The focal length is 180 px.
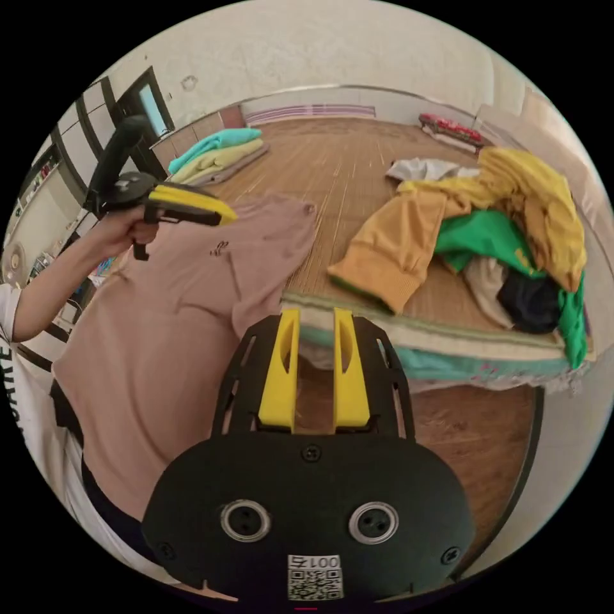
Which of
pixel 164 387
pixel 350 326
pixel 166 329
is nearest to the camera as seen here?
pixel 350 326

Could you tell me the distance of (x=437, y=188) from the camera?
0.22 m

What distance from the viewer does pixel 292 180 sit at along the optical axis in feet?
1.27

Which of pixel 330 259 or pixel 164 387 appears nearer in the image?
pixel 164 387

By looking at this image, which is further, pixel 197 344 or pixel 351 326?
pixel 197 344

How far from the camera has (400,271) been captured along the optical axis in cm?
20.7

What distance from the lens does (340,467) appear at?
4.0 cm

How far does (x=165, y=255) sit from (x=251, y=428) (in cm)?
39.5

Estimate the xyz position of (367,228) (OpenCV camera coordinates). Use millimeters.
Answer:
(82, -115, 224)

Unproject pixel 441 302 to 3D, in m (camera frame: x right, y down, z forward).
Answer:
(0.183, -0.012, 0.205)

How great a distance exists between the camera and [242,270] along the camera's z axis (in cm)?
24.5

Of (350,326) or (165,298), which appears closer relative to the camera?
(350,326)

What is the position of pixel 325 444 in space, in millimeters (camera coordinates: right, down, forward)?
(5, 40, 46)

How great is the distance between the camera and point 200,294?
0.744 feet

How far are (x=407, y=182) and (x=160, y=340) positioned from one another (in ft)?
1.59

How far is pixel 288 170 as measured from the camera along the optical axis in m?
0.43

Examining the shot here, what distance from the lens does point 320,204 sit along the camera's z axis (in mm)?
315

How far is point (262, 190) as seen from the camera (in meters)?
0.38

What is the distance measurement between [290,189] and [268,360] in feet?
1.36

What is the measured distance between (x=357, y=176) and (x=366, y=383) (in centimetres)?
49.6

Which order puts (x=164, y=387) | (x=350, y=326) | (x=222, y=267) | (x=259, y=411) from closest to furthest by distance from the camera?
(x=259, y=411)
(x=350, y=326)
(x=164, y=387)
(x=222, y=267)

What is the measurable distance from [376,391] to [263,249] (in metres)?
0.26

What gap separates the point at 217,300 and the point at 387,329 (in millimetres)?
218
